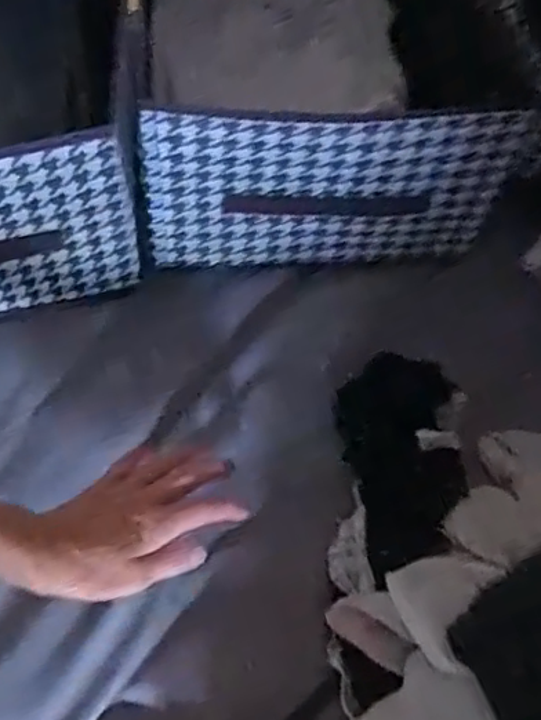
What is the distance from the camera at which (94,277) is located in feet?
2.201

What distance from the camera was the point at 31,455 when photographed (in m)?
0.620

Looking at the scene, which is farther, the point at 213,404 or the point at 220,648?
the point at 213,404

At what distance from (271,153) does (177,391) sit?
8.21 inches

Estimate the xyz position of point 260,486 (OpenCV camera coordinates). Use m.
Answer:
(-0.009, 0.098, 0.618)

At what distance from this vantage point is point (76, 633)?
0.551 metres

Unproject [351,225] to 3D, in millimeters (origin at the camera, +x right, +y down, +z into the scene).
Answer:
(67, -114, 676)

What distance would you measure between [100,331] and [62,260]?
2.88 inches

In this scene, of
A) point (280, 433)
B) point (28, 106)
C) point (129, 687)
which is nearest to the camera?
point (129, 687)

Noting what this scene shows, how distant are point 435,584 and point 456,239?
0.307 metres

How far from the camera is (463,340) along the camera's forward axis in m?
0.679

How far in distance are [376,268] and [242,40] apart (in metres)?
0.325

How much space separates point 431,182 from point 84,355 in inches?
12.45

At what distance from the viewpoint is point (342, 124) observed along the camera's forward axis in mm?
559

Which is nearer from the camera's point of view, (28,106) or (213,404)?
(213,404)

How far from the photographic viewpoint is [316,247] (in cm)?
69.9

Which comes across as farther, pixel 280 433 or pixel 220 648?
pixel 280 433

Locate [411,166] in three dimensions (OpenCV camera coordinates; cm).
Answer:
(10.6, -14.8, 60.9)

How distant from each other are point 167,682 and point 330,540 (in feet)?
0.503

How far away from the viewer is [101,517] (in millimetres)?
506

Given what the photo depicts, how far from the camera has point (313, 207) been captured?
64.9 centimetres

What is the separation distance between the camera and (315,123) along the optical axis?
0.555m

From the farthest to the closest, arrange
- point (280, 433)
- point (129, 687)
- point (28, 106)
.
point (28, 106) > point (280, 433) > point (129, 687)
